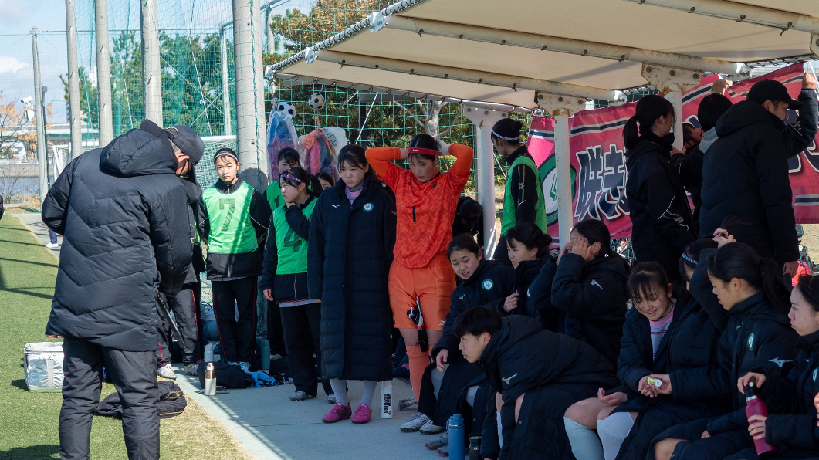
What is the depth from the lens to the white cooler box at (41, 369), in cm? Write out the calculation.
Opposite edges: (43, 341), (43, 391)
Real size parallel to the image plane ~ 37.4 cm
Size in pixels = 391 - 341 = 50 px
Focal length ~ 980 px
Depth = focal length * real size / size in pixels = 980 * 37.4 / 50 = 733.0 cm
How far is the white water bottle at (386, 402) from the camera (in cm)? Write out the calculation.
Opposite edges: (386, 380), (387, 419)
Real size parallel to the image plane ~ 26.4 cm
Size in pixels = sqrt((387 - 386)**2 + (419 - 380)**2) = 39 px
Depth = focal length * real size / size in pixels = 980 * 26.4 / 39 = 663.4 cm
